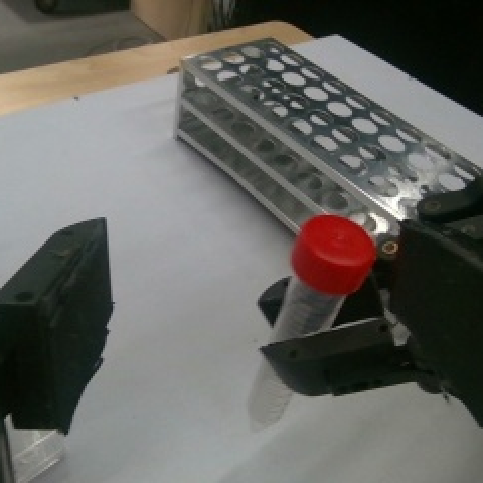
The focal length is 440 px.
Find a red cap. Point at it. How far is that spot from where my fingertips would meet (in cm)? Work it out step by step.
Where the fingertips would meet: at (244, 270), depth ≈ 11.4 cm
Red cap: at (333, 256), depth ≈ 11.2 cm
Ahead = object depth - fingertip depth = 11.2 - 11.4 = -0.2 cm
Right of the fingertips ≈ 2.3 cm
Down from the fingertips ≈ -0.4 cm
Distance = sqrt(ahead^2 + right^2 + down^2) = sqrt((-0.2)^2 + 2.3^2 + (-0.4)^2) = 2.3 cm
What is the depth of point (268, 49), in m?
0.374
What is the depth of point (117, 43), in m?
1.955
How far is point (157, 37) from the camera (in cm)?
205.7
